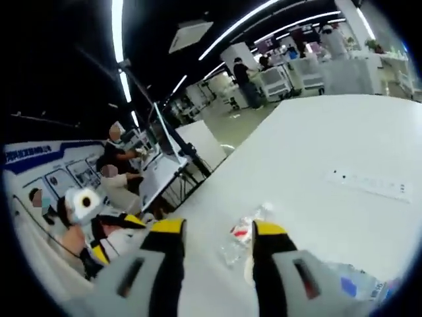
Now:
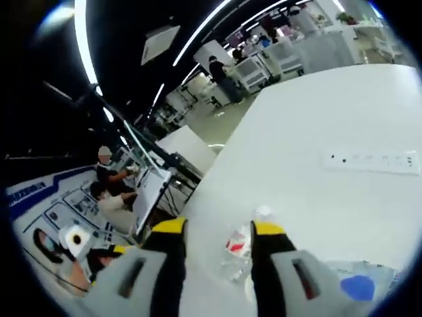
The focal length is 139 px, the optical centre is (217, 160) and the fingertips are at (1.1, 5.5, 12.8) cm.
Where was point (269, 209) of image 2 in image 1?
[272, 206]
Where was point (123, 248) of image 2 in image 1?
[135, 218]
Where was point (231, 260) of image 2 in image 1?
[231, 247]
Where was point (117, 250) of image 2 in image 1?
[128, 219]
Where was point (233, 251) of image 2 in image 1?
[237, 236]
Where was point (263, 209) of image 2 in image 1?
[267, 205]
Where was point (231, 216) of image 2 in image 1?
[235, 209]
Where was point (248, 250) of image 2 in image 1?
[250, 239]
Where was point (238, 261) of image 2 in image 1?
[238, 248]
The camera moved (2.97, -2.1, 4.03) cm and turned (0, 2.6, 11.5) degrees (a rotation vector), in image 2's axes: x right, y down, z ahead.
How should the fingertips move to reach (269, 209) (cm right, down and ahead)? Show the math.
Same point in image 1: (272, 206)
Lens distortion: small
With the camera's turn undone = (272, 206) rotated by (0, -2.6, -11.5) degrees = (273, 194)
Disparity in y = 194 - 209 = -15 px
Pixels from centre = 194 - 160 = 34 px
Depth = (focal length · move down - pixels from centre · move ahead) / disparity = (139 · (-2.1) - 34 · 4.03) / (-15) = (-291.9 - 137.02) / (-15) = -428.92 / (-15) = 28.6 cm
Right of the camera ≈ 11.9 cm
Down from the camera ≈ 11.4 cm
Offset = (right, down, depth) - fingertips = (11.9, 11.4, 28.6) - (1.1, 5.5, 12.8) = (10.8, 5.9, 15.8) cm
Would the fingertips close on that exact spot? no
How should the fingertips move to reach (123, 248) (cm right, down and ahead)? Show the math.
Same point in image 1: (135, 218)
Lens distortion: too large to triangulate
Estimated depth ≈ 17.8 cm
Right of the camera ≈ -17.9 cm
Down from the camera ≈ 17.0 cm
Offset = (right, down, depth) - fingertips = (-17.9, 17.0, 17.8) - (1.1, 5.5, 12.8) = (-19.0, 11.5, 5.0) cm
Would the fingertips close on that exact spot? no
